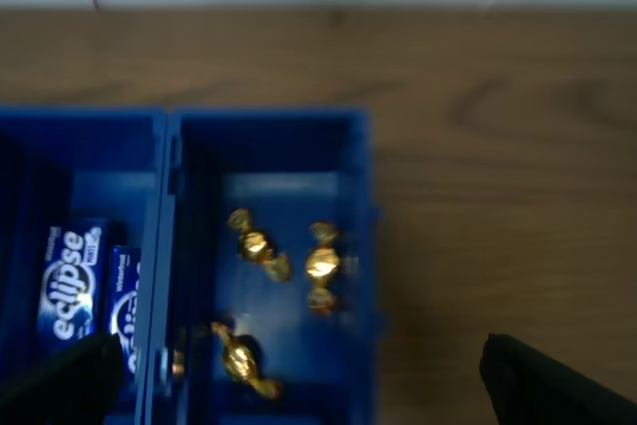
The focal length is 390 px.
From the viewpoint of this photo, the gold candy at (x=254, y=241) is 24.9 centimeters away.
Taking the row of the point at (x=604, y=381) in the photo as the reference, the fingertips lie above it.
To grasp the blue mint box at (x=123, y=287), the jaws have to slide left.
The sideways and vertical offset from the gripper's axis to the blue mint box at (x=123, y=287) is 10.6 centimeters left and 6.5 centimeters down.
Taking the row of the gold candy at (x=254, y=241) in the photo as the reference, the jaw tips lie below it.
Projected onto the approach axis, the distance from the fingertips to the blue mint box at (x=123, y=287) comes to 9.8 centimeters.
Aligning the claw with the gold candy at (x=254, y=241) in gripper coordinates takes 3.6 centimeters left and 5.9 centimeters down.
